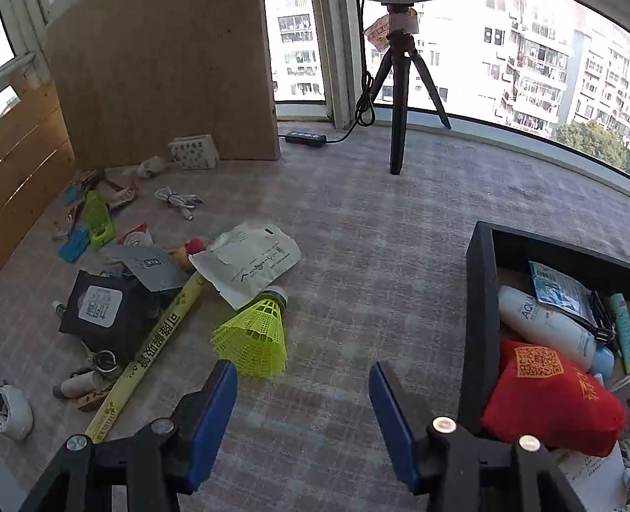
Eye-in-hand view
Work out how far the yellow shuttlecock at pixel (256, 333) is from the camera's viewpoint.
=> 0.208 m.
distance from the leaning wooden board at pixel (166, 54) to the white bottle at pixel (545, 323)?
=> 0.578 m.
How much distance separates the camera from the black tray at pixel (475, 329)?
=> 0.212 m.
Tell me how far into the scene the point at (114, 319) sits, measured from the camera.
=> 0.242 m.
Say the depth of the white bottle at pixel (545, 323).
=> 0.200 m.
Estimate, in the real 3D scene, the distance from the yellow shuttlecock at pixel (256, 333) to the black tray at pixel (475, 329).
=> 0.167 m.
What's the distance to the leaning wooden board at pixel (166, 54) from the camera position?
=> 0.358 m.
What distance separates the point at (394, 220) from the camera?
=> 0.330 m.
